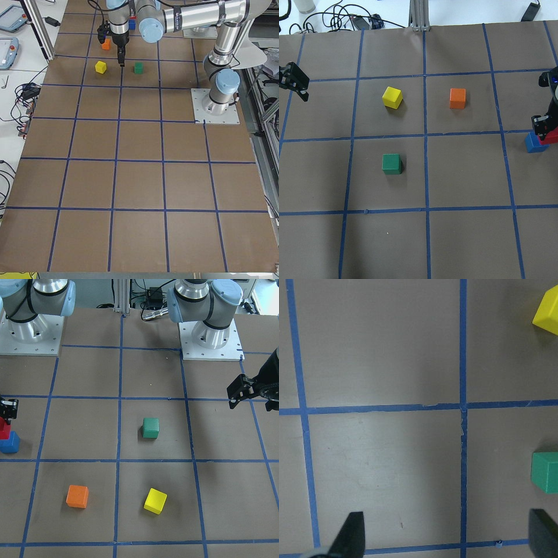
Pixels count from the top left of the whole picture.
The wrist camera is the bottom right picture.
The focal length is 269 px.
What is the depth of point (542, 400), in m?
0.425
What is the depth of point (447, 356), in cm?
40.2
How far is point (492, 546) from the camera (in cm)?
46.5
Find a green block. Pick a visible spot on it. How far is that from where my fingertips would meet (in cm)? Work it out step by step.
Where the fingertips would meet: pixel (444, 516), depth ~ 16.0 cm
Green block: pixel (555, 471), depth ~ 39.3 cm
Ahead = object depth - fingertip depth = 39.3 - 16.0 = 23.3 cm
Right of the fingertips ~ 18.0 cm
Down from the fingertips ~ 1.9 cm
Straight-line distance = sqrt(ahead**2 + right**2 + down**2) = sqrt(23.3**2 + 18.0**2 + 1.9**2) = 29.5 cm
